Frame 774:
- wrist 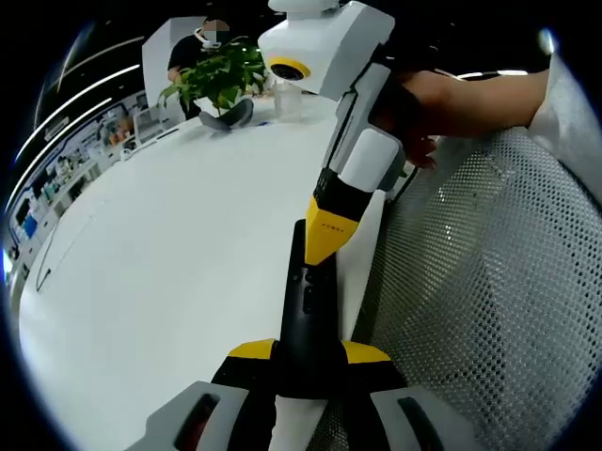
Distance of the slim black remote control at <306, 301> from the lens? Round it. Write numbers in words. Twelve centimetres
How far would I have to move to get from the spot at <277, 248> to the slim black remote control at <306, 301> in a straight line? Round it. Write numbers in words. Seven centimetres
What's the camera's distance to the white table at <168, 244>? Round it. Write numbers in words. Nineteen centimetres
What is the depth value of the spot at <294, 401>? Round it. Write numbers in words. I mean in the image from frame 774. Ten centimetres
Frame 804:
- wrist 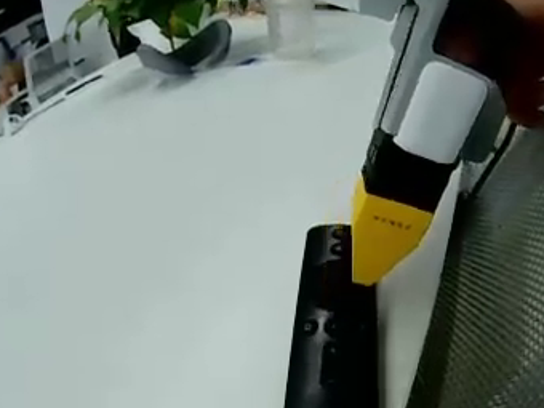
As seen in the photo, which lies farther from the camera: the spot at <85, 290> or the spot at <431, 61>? The spot at <85, 290>
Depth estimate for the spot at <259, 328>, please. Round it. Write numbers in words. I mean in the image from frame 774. Thirteen centimetres
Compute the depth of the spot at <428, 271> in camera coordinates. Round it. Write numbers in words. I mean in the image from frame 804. Seventeen centimetres
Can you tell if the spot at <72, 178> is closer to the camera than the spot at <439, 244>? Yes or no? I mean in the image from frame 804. No
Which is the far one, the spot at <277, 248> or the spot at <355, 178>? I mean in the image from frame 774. The spot at <277, 248>
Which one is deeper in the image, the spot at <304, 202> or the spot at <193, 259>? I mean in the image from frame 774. The spot at <304, 202>
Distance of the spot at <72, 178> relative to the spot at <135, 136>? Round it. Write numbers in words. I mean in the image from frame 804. Nine centimetres
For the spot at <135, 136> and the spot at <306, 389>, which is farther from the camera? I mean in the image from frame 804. The spot at <135, 136>
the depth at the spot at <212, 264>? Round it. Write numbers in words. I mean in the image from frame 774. Seventeen centimetres
